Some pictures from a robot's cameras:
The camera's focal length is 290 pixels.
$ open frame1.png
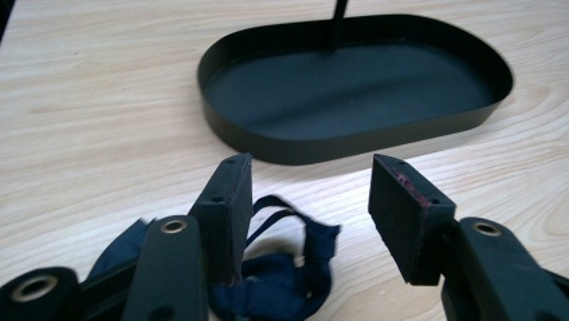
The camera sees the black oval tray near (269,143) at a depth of 204 millimeters.
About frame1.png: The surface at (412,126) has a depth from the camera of 226 millimeters.
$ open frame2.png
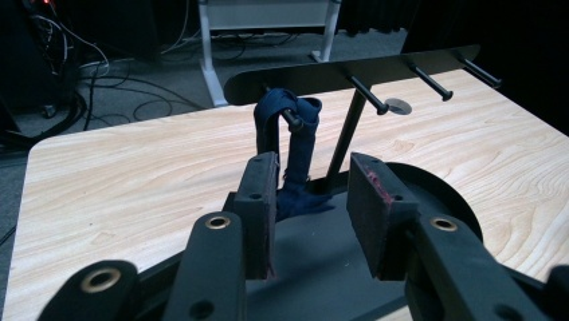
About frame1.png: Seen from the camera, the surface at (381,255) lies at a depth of 185 millimeters.
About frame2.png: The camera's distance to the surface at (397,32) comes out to 2403 millimeters.
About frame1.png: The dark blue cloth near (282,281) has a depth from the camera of 161 millimeters.
